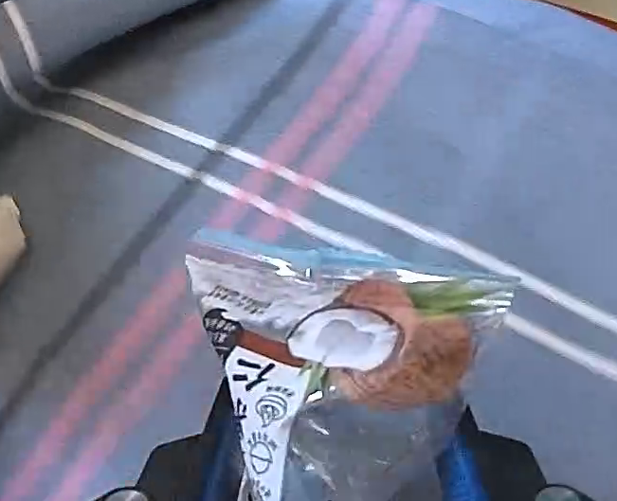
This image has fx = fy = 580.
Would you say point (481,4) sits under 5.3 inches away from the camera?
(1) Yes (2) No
(2)
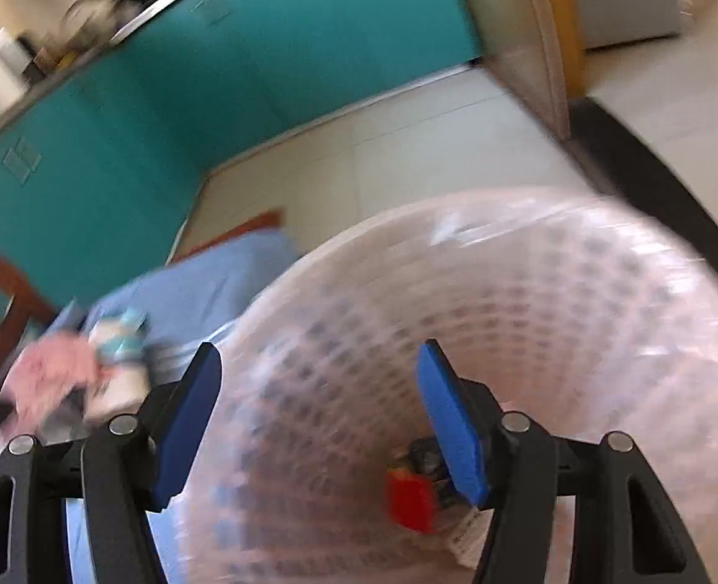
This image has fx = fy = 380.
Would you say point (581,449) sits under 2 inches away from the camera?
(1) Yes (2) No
(2)
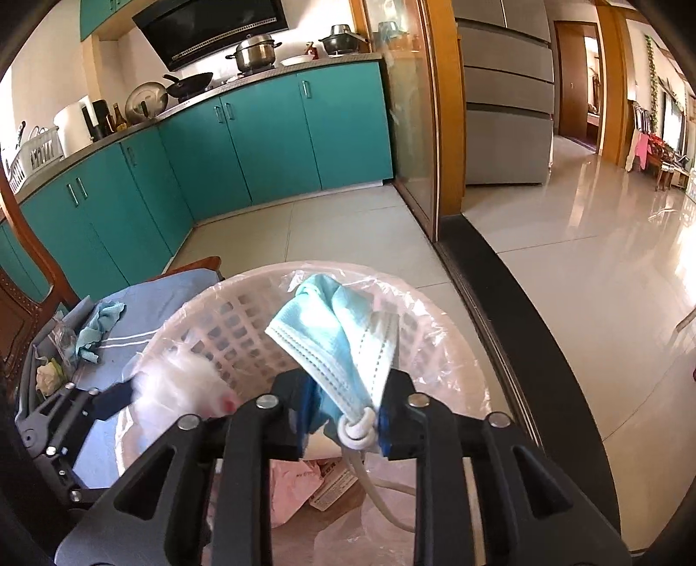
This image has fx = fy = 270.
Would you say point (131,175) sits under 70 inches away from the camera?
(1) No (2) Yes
(2)
